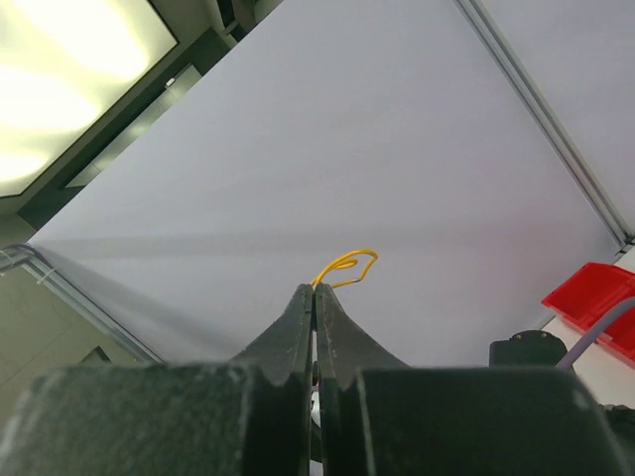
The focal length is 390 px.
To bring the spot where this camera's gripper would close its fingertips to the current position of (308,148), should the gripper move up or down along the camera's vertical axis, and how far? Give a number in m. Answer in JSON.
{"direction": "up", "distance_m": 0.221}

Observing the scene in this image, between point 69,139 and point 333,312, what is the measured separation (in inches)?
177.00

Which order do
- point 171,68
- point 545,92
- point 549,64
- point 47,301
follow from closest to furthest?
1. point 549,64
2. point 545,92
3. point 47,301
4. point 171,68

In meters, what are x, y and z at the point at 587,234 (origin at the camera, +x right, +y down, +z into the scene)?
(0.677, -0.022, 0.964)

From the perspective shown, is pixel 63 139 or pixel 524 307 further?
pixel 63 139

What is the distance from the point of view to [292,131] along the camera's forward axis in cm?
81.7

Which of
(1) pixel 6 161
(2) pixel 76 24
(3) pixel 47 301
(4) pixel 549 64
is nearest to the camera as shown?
(4) pixel 549 64

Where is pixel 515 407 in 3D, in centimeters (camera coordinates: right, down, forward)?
(1.6, 1.3, 3.1)

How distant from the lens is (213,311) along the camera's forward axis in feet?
2.86

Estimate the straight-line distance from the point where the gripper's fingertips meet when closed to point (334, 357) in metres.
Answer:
0.07

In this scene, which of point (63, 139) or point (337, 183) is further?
point (63, 139)

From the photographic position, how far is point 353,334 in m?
0.09

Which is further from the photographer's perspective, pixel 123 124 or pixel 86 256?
pixel 123 124

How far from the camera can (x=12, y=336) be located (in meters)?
3.05

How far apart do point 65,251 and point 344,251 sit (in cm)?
59.4

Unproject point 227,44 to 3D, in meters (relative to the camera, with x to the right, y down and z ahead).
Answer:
(-0.979, -2.143, 4.133)

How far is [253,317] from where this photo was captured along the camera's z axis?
2.912 ft

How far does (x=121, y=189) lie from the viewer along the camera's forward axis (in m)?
0.79

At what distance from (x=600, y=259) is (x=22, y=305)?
13.434ft

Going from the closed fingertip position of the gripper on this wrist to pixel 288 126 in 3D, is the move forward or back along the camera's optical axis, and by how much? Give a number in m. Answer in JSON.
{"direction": "forward", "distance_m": 0.665}

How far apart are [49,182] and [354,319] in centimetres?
449.5

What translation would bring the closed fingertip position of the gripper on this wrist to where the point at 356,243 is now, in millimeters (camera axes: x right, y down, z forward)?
(88, -17, 736)

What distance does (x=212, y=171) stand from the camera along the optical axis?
81.1 centimetres

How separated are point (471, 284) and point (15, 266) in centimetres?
98.3

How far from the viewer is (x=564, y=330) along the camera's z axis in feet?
2.86

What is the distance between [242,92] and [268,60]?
0.271ft

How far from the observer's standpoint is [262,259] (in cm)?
86.3
